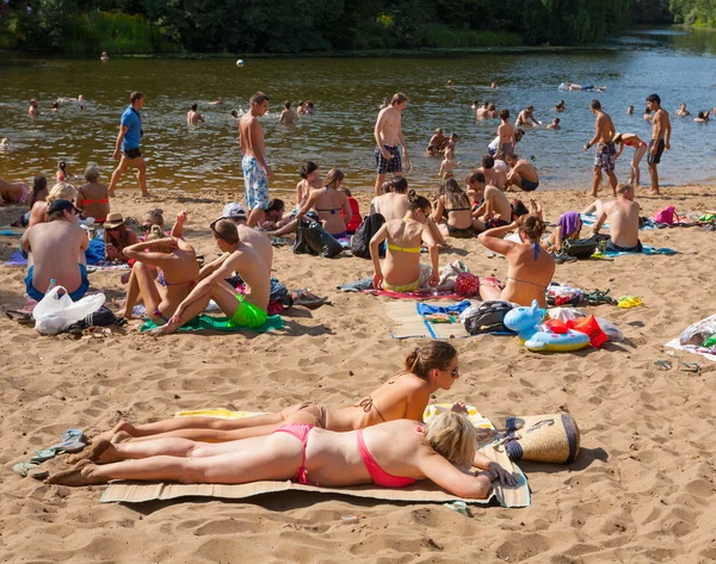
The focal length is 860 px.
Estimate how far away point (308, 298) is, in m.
7.96
